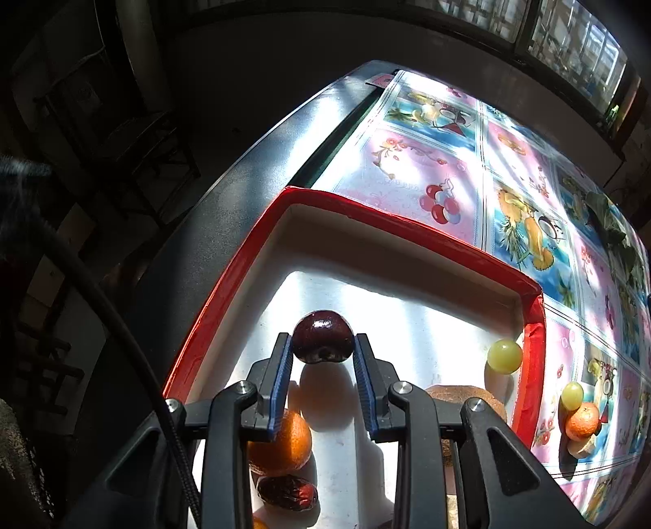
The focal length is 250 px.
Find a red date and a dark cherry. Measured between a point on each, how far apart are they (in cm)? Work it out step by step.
Red date: pixel (276, 487), depth ≈ 8.9 cm
Dark cherry: pixel (322, 337), depth ≈ 11.4 cm
Offset across the image ≈ 7.9 cm
Depth offset = 11.4 - 8.9 = 2.5 cm
Distance = sqrt(offset across the image^2 + depth offset^2) = sqrt(7.9^2 + 2.5^2) = 8.3 cm
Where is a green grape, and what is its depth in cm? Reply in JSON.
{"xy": [505, 353], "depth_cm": 12.0}
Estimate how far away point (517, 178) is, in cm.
22.9
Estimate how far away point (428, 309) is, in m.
0.151
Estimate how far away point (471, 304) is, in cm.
15.3
